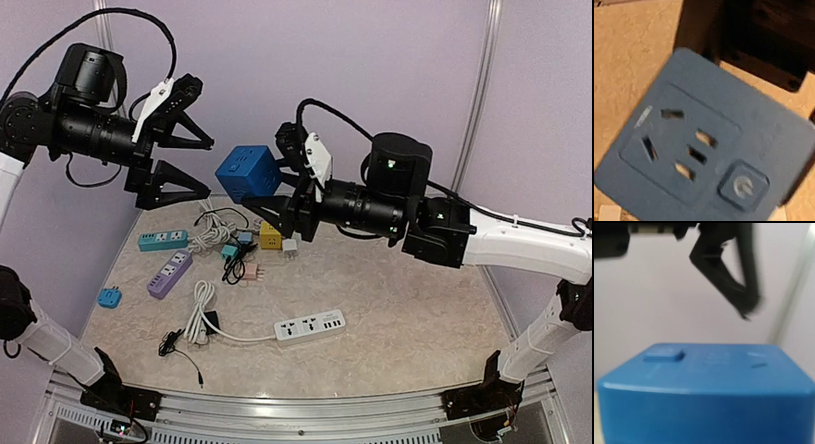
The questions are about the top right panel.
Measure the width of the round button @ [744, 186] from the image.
Roughly 14 mm

